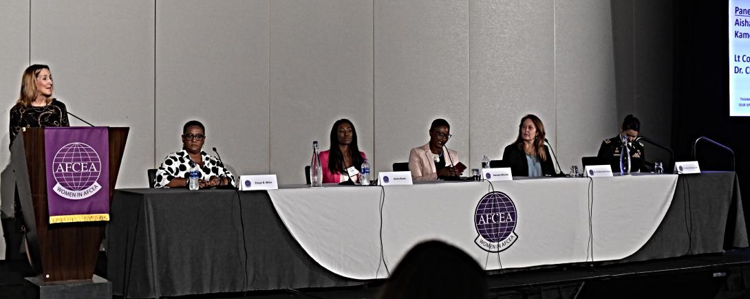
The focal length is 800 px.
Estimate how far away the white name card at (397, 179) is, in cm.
443.0
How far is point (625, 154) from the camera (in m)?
5.383
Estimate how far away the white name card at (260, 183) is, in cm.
408.6
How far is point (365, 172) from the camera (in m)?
4.406
